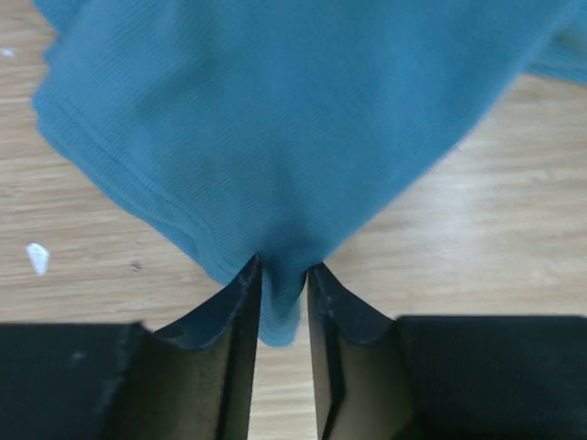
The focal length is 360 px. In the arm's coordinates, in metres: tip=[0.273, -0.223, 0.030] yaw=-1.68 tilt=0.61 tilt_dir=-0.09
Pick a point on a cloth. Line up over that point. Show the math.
Cloth: pixel (253, 126)
Going straight down, the gripper lands at: (286, 259)
Error right in the picture ≈ -0.013 m
Error up in the picture ≈ 0.056 m
Picture right, in the arm's axes = (cos(yaw), sin(yaw)) = (cos(-1.68), sin(-1.68)) = (-0.109, -0.994)
Picture up, in the arm's axes = (-sin(yaw), cos(yaw)) = (0.994, -0.109)
Move = error right × picture right + error up × picture up = -0.013 × (-0.109, -0.994) + 0.056 × (0.994, -0.109) = (0.057, 0.007) m
Target = tip + move = (0.273, -0.223) + (0.057, 0.007) = (0.330, -0.216) m
Distance to move = √(0.057² + 0.007²) = 0.057 m
Already lined up (within 0.02 m)? 0.057 ≥ 0.02, so no
